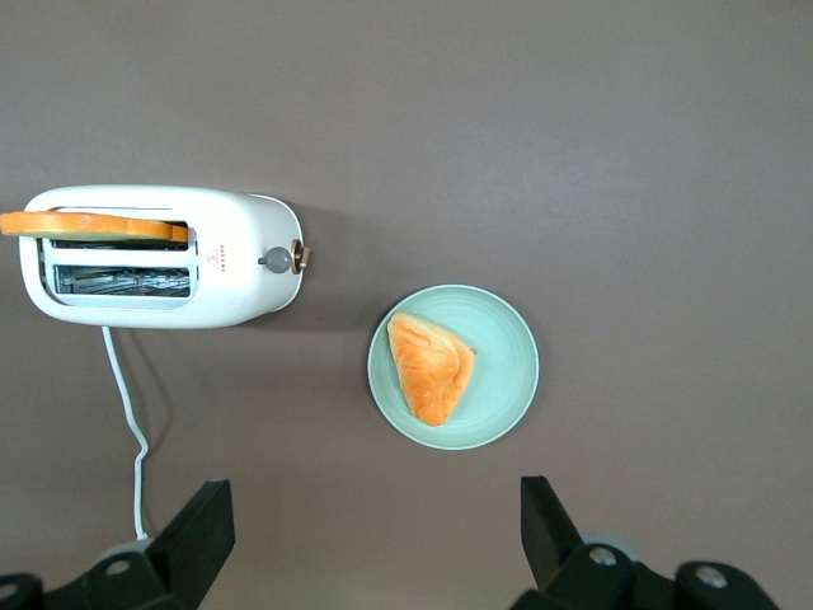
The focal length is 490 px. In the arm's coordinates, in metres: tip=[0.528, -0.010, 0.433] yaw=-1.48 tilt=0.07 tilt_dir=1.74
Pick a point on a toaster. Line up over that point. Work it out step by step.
Toaster: at (235, 272)
Spot straight below the gripper: (430, 302)
Error right in the picture ≈ -0.166 m
Error up in the picture ≈ 0.049 m
Picture right, in the arm's axes = (cos(yaw), sin(yaw)) = (cos(-1.48), sin(-1.48)) = (0.091, -0.996)
Picture up, in the arm's axes = (-sin(yaw), cos(yaw)) = (0.996, 0.091)
Move = error right * picture right + error up * picture up = -0.166 * (0.091, -0.996) + 0.049 * (0.996, 0.091) = (0.034, 0.170) m
New position = tip + move = (0.528, -0.010) + (0.034, 0.170) = (0.562, 0.160) m
Length of the move = sqrt(0.034^2 + 0.170^2) = 0.173 m
Lined up before moving (within 0.02 m)? 0.173 >= 0.02, so no
